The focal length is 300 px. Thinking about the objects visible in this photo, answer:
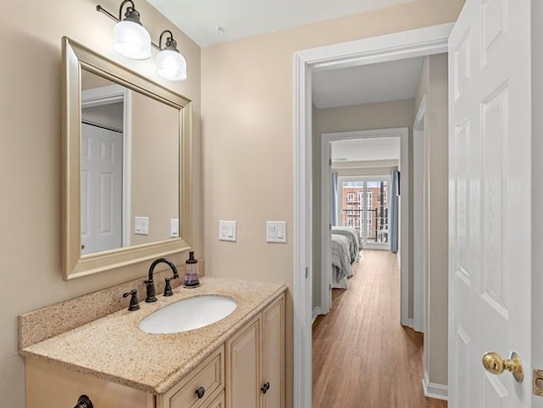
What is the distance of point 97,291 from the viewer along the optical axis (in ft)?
4.09

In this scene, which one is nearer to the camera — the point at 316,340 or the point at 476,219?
the point at 476,219

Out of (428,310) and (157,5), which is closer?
(157,5)

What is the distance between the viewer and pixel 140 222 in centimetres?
149

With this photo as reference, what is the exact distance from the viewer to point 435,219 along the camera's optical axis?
200 cm

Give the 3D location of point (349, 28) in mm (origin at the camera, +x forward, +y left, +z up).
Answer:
(1577, -417, 931)

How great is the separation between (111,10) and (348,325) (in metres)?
3.25

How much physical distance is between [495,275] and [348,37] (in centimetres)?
133

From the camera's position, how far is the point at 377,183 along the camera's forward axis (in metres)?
8.26

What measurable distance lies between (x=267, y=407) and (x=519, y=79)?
158cm

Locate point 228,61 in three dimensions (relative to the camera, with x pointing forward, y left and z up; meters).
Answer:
(1.84, 0.26, 0.86)

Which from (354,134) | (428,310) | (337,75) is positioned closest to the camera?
(428,310)

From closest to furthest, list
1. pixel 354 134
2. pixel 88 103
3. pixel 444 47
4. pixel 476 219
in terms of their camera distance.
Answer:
pixel 476 219 < pixel 88 103 < pixel 444 47 < pixel 354 134

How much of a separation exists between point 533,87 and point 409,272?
113 inches

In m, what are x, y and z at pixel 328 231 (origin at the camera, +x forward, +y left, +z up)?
(3.56, -0.69, -0.33)

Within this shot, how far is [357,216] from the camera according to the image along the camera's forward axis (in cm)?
856

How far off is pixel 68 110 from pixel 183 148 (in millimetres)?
653

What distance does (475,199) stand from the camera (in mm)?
1022

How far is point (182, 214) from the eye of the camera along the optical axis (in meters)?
1.73

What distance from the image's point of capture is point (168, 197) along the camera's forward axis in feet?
5.44

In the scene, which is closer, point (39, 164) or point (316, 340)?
point (39, 164)

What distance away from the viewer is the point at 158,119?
5.24 ft

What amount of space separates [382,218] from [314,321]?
580 cm
